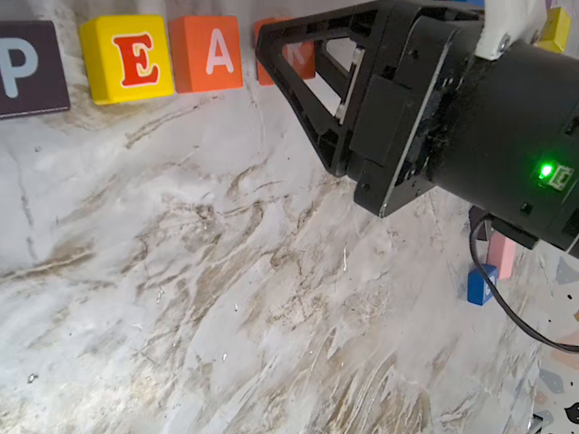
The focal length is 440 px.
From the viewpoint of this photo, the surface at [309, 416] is 31 cm away.
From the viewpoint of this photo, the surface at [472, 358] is 50 cm away.
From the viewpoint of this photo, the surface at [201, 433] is 24 cm away.
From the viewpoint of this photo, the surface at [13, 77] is 14 cm away.
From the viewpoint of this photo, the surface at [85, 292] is 18 cm away.
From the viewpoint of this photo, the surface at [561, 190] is 15 cm away.
